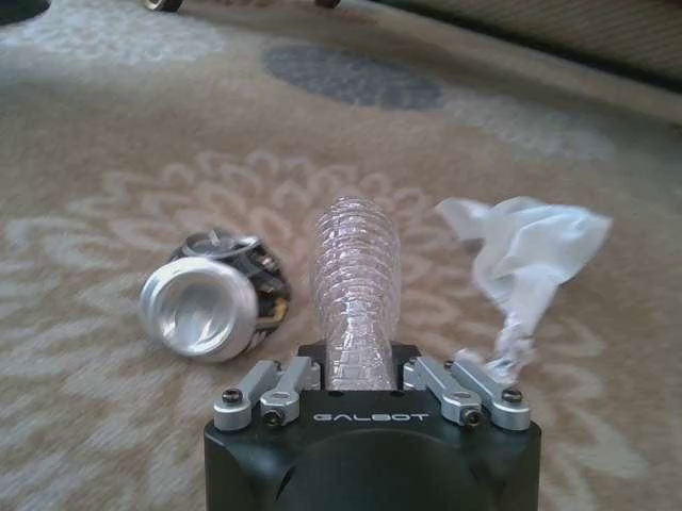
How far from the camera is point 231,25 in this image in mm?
946

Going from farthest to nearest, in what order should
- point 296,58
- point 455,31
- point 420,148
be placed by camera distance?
point 455,31 > point 296,58 > point 420,148

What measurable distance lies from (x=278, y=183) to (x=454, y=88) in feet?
2.015

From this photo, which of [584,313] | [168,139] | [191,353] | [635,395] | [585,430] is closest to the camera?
[191,353]

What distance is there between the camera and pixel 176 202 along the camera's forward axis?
0.363 meters

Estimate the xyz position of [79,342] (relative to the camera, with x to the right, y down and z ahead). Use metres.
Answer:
(-0.148, 0.048, 0.239)

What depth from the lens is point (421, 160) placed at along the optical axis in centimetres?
54.1

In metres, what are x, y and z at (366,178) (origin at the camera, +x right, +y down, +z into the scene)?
(0.034, -0.090, 0.470)

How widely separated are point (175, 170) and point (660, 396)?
44.2 centimetres

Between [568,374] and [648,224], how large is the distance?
35.0cm

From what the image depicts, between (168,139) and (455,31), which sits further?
(455,31)

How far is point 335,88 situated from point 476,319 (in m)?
0.528

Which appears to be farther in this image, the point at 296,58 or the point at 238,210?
the point at 296,58

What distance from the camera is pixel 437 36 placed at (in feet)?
4.523

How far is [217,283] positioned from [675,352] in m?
0.359

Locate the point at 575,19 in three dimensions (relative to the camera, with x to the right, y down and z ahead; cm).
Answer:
(83.6, -83.3, 143.6)

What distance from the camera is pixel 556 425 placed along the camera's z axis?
256 millimetres

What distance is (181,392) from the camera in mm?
227

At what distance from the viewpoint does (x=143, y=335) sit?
25.1 cm

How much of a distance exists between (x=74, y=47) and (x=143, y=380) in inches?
24.74

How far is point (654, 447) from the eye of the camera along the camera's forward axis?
0.258 m

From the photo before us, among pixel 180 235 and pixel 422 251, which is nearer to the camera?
pixel 180 235

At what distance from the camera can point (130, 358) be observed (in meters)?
0.237
